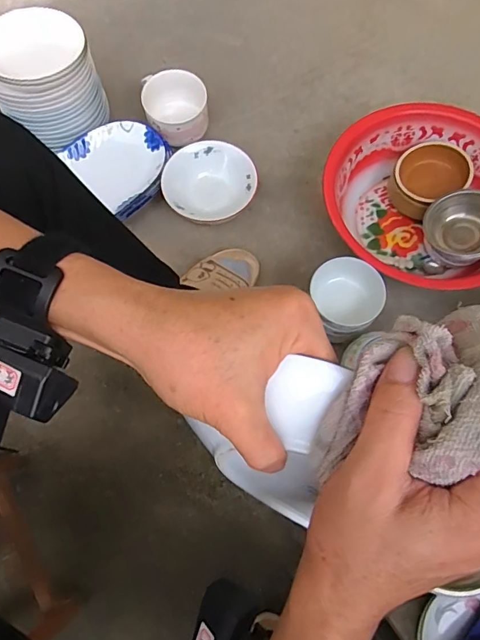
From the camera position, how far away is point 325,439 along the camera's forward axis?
224 millimetres

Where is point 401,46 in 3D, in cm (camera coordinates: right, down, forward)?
(37.8, -64.0, 102.8)

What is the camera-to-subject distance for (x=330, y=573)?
201 millimetres

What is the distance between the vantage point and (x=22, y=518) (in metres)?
0.766

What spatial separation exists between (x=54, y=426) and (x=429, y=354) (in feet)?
2.549

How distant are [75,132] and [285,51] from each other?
52.5 centimetres

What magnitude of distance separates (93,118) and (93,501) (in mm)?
735

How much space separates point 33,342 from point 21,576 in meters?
0.698

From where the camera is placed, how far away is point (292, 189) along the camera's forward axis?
0.902m

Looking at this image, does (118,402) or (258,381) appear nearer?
(258,381)

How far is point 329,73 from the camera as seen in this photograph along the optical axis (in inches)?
39.79

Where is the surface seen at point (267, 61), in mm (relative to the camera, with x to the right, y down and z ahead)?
(64, -596, 1012)

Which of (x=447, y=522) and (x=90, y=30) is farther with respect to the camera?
(x=90, y=30)

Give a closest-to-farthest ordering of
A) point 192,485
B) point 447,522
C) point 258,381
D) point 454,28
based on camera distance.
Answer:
point 447,522, point 258,381, point 192,485, point 454,28

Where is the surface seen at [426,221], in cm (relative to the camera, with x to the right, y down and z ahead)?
(33.9, -17.9, 79.3)

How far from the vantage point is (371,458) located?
19.7 cm

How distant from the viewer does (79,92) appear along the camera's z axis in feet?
2.672

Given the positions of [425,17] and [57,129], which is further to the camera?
[425,17]

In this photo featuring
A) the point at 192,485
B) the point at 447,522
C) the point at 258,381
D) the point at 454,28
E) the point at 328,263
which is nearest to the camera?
the point at 447,522

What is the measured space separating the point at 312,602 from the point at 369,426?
0.091 meters

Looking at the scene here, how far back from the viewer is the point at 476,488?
0.185 meters

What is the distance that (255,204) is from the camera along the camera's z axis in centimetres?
89.4

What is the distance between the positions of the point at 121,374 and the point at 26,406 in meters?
0.641
